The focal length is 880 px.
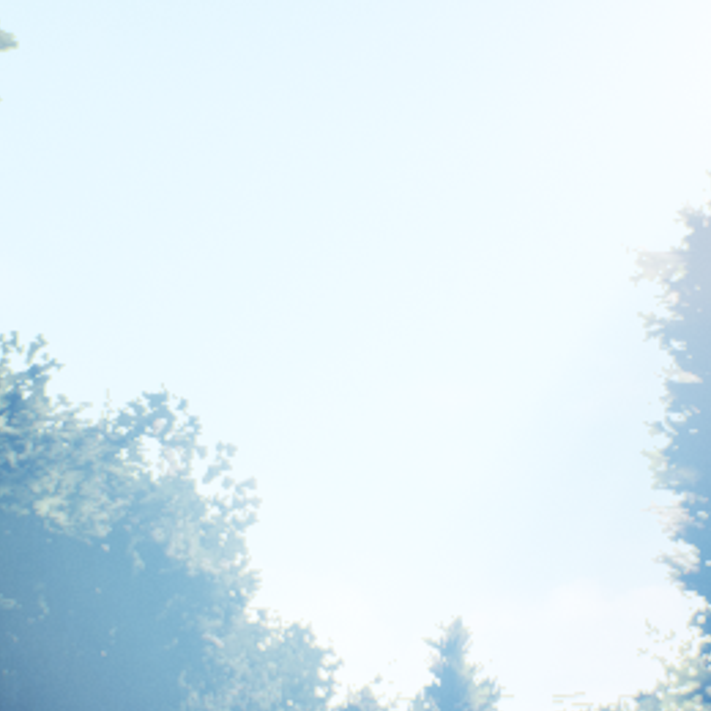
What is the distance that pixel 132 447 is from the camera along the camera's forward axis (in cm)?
4338

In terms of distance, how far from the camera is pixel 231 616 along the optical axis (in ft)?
115

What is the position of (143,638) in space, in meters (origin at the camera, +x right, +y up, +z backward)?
(-7.71, -10.65, -33.17)

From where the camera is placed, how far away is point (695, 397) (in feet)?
74.5

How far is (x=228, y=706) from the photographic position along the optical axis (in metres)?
36.3

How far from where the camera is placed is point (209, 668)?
1374 inches

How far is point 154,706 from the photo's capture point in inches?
1600

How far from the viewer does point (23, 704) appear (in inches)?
1333

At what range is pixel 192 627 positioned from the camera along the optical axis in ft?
114

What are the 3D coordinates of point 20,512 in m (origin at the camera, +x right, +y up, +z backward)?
(-11.30, -5.50, -31.09)

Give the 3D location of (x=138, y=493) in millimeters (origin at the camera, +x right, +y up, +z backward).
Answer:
(-9000, -5974, -37986)

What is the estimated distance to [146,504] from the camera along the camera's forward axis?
3574 cm

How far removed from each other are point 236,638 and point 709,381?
75.9 feet
